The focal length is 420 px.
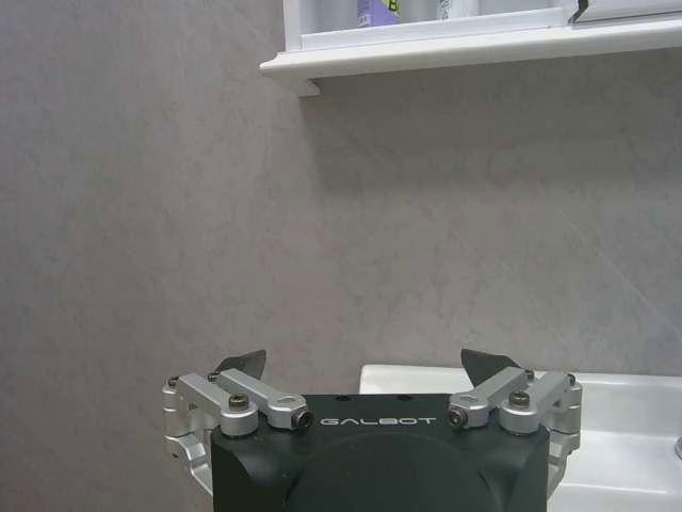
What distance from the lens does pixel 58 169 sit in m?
0.593

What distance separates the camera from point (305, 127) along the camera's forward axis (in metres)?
0.532

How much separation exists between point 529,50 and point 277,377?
0.509 metres

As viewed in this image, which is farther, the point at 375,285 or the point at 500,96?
the point at 375,285

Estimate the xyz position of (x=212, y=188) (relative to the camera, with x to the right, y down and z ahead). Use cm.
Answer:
(-17.5, -10.0, 56.8)

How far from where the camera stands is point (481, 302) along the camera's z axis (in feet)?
1.767

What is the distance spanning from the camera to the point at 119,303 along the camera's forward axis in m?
0.628

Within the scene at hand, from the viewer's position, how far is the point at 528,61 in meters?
0.475

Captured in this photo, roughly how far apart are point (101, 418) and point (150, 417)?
9.0 centimetres

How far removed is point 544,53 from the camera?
1.271ft

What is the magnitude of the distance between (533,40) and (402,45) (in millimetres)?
118

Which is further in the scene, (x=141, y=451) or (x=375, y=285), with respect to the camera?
(x=141, y=451)

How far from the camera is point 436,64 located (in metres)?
0.405

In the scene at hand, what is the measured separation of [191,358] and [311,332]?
0.197 meters

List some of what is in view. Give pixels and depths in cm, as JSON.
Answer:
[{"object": "wall", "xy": [346, 336], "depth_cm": 58.4}]

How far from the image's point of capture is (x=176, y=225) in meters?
0.587

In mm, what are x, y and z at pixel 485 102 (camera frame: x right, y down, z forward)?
(171, -189, 492)

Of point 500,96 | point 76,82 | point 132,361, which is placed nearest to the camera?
point 500,96
